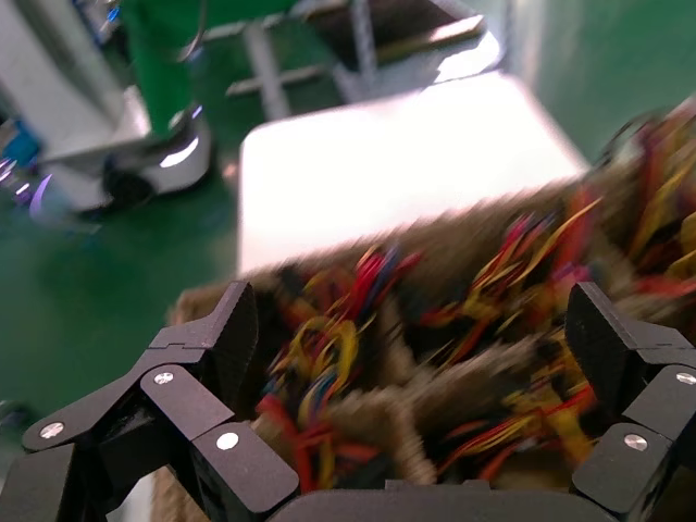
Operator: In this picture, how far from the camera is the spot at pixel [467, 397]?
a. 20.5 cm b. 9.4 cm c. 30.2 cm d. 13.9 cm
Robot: c. 30.2 cm
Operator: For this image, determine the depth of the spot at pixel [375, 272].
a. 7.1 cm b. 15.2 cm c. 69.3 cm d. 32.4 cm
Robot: d. 32.4 cm
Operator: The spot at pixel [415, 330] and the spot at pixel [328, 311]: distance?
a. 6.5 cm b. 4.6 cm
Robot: a. 6.5 cm
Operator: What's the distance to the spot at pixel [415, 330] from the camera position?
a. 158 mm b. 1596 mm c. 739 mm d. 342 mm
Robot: d. 342 mm
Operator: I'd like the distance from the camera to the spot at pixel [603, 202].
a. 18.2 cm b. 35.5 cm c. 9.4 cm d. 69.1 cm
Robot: b. 35.5 cm
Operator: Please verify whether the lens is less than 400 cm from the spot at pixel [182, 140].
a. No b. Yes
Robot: b. Yes
